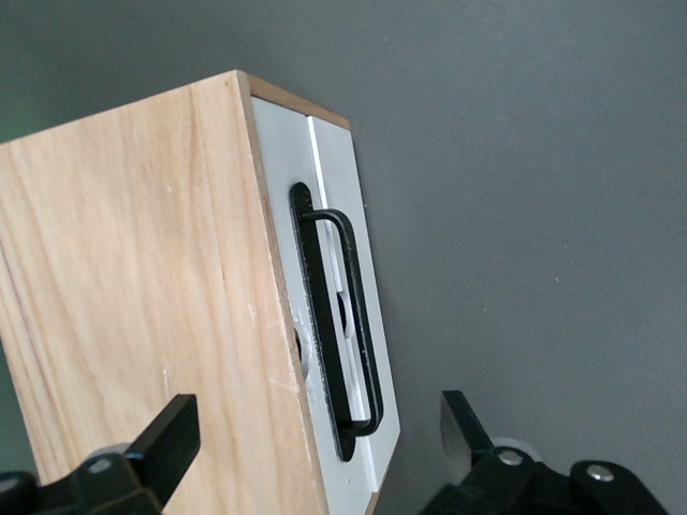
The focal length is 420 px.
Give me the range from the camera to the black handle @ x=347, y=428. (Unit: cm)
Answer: 30.5
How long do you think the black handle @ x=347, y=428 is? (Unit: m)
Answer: 0.166
